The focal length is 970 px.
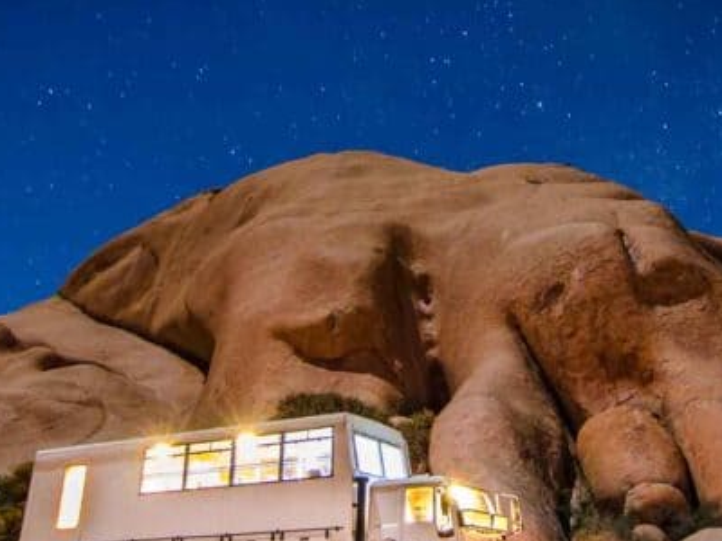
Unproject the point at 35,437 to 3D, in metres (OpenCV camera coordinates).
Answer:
(-19.44, 10.01, 59.07)

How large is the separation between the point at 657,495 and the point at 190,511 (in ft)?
77.6

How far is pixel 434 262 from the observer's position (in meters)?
52.4

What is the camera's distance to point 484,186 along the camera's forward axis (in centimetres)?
5828

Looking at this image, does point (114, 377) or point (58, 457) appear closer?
point (58, 457)

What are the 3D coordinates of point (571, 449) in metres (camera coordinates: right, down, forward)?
(9.00, 7.68, 40.99)

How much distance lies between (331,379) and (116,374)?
25.0 metres

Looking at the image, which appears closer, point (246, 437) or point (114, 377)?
point (246, 437)

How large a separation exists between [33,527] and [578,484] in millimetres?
25789

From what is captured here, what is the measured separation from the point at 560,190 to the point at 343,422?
4012 centimetres

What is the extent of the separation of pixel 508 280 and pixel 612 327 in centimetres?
581

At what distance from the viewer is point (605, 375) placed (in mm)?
42448

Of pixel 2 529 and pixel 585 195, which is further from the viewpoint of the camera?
pixel 585 195

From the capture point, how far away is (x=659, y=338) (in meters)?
41.4

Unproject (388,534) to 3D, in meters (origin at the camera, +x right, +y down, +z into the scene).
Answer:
(0.45, 4.18, 15.28)

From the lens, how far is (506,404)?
39064 millimetres

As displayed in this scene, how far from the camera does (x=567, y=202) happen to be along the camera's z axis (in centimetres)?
5035

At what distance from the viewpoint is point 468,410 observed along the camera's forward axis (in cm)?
3855

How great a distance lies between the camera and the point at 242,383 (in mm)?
48316

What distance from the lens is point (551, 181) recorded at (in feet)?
202

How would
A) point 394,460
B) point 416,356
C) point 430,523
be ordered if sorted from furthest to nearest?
point 416,356, point 394,460, point 430,523

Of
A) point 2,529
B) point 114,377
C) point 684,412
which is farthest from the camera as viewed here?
point 114,377

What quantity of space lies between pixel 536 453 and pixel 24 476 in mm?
19515
